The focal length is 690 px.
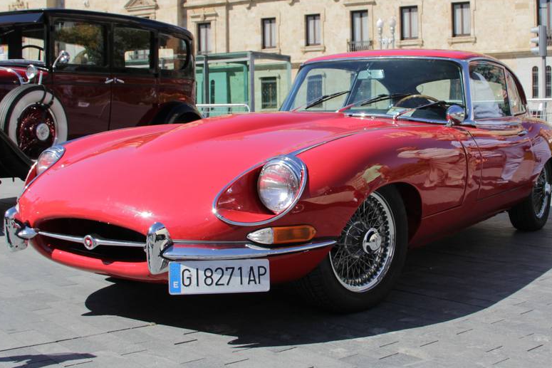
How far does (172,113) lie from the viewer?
8802 mm

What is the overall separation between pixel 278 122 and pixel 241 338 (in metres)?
1.46

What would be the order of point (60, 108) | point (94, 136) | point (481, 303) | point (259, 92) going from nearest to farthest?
1. point (481, 303)
2. point (94, 136)
3. point (60, 108)
4. point (259, 92)

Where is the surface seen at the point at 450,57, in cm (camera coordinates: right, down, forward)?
(126, -92, 485)

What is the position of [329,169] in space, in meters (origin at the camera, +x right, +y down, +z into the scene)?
(0.26, -0.07, 3.31)

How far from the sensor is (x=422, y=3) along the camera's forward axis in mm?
36198

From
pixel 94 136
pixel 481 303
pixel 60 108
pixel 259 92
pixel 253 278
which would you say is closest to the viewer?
pixel 253 278

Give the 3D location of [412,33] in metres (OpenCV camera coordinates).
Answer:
(7.46, -8.21, 36.77)

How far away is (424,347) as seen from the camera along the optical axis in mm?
3137

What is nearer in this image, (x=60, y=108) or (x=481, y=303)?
(x=481, y=303)

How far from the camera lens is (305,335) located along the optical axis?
11.0 feet

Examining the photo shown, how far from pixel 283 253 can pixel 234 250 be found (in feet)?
0.73

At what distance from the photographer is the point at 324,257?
3.32 m

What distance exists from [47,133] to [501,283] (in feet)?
16.9

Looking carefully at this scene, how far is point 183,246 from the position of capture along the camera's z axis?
10.3 ft

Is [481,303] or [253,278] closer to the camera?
[253,278]

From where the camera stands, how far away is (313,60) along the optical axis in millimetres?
5252

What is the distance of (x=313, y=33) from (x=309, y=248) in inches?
1483

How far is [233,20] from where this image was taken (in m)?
42.2

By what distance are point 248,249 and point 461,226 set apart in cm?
190

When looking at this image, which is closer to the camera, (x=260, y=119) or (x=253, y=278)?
(x=253, y=278)

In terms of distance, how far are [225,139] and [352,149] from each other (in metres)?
0.77

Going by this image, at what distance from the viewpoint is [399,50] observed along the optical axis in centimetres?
502
